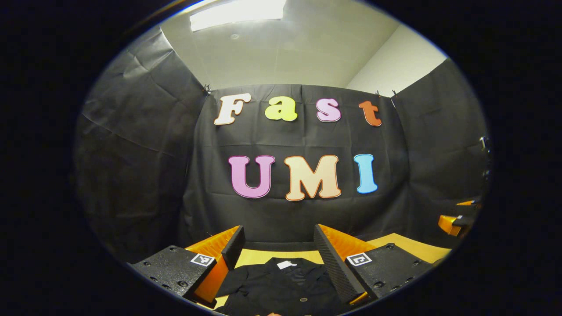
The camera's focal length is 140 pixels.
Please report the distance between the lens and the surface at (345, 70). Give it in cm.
156.3 cm
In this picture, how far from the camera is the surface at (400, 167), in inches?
28.1 in
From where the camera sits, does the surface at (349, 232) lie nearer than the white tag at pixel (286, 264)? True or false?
false
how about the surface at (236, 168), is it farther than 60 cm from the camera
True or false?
true
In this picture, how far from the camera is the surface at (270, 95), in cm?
95.0 cm
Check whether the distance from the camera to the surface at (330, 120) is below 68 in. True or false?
true
